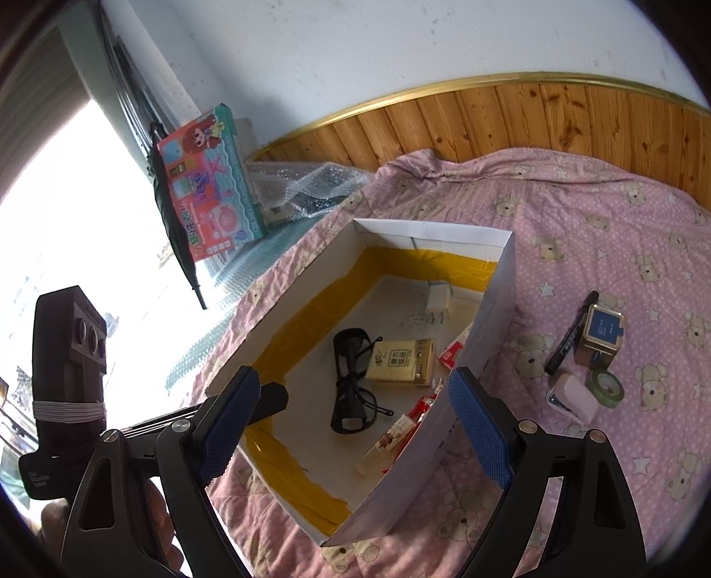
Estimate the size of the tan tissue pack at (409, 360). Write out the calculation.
Actual span ≈ 7.6 cm
Opposite edges: (369, 359), (433, 361)
Apparent span = sqrt((433 - 369)^2 + (361 - 359)^2) = 64 px
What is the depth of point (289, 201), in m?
0.78
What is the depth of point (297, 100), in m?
0.65
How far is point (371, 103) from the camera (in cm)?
54.6
